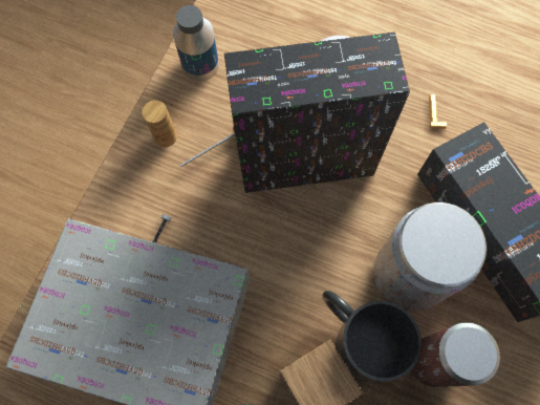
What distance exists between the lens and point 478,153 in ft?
2.055

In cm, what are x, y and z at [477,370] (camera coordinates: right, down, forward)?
(17.9, 14.5, 50.2)

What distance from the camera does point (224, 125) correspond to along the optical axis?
72.7 cm

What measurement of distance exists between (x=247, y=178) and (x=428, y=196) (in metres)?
0.219

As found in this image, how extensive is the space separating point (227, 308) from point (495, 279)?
0.981 ft

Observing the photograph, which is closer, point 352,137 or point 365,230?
point 352,137

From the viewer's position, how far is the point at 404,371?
55.4cm

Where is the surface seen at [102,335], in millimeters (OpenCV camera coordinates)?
(-170, 134, 590)

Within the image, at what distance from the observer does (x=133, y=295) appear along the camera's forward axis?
602 millimetres

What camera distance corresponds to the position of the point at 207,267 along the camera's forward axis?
61.0 centimetres

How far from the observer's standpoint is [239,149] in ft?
1.881

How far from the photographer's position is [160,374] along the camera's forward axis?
57.7 cm

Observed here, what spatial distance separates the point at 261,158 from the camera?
60.4cm

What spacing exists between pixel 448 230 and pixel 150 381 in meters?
0.323

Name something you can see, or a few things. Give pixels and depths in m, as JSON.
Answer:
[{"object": "jar", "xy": [430, 256], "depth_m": 0.527}, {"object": "hex key", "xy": [434, 114], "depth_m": 0.718}, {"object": "cube", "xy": [321, 383], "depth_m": 0.571}, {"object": "mug", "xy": [375, 339], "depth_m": 0.638}]

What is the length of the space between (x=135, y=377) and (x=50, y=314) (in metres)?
0.111
